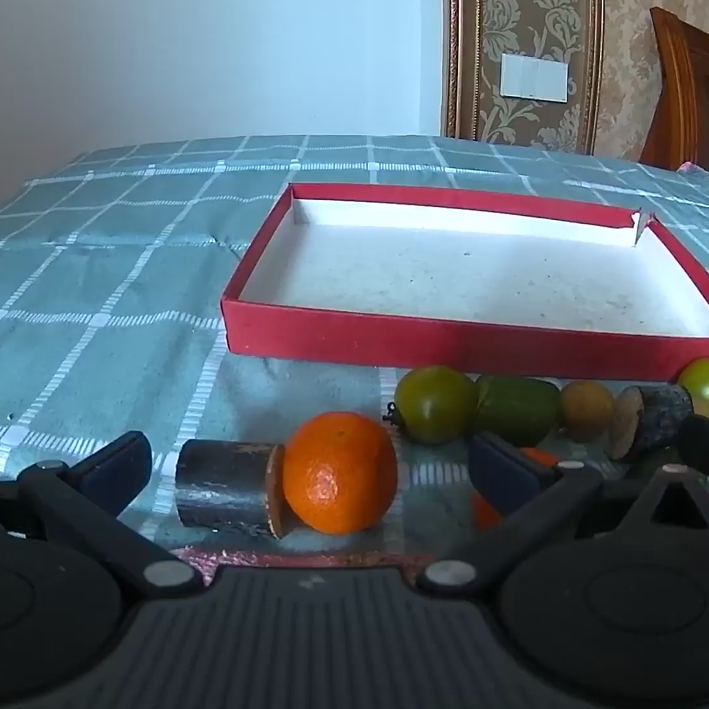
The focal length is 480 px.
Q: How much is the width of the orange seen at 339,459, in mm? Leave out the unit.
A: 40
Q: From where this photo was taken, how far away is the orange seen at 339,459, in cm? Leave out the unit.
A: 15.0
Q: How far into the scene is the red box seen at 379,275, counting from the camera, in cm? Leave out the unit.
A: 32.0
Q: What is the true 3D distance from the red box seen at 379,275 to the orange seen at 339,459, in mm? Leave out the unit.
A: 189
